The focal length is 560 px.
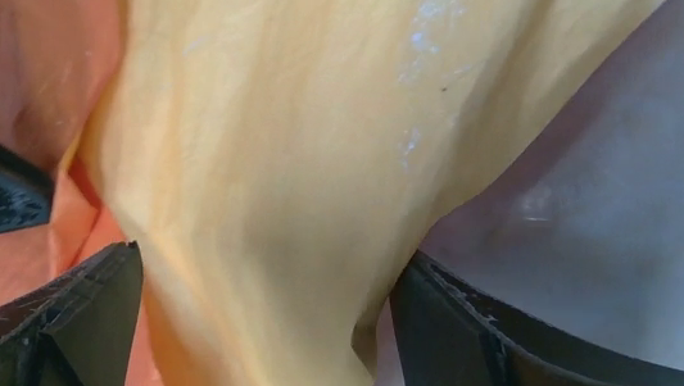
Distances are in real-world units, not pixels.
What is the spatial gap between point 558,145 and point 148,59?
155 millimetres

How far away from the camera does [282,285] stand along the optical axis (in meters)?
0.180

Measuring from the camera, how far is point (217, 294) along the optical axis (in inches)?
7.59

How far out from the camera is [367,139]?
0.545 feet

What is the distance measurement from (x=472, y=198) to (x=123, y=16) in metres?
0.160

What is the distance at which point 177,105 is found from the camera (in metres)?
0.206

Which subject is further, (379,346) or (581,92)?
(379,346)

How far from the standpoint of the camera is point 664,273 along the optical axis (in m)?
0.132

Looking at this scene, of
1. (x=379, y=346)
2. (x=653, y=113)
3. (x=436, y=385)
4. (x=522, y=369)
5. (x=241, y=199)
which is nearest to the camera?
(x=522, y=369)

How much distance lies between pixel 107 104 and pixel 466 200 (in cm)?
15.7

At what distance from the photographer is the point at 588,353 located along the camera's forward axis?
0.083m

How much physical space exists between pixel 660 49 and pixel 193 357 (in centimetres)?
16.7

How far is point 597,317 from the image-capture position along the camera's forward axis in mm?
138

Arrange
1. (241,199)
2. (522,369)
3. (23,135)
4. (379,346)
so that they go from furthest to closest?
(23,135) → (241,199) → (379,346) → (522,369)

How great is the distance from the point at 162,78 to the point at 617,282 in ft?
0.546

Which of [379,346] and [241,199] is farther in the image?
[241,199]

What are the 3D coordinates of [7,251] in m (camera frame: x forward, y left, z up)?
(0.252, 0.163, -0.029)

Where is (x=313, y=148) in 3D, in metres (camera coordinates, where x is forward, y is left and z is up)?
(0.176, 0.009, 0.014)

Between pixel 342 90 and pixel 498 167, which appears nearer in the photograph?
pixel 498 167

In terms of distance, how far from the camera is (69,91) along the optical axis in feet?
0.757

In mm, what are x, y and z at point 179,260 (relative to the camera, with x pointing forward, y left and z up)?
(203, 61, -26)

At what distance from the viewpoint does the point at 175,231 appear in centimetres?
20.5

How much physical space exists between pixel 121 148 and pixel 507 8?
6.18 inches
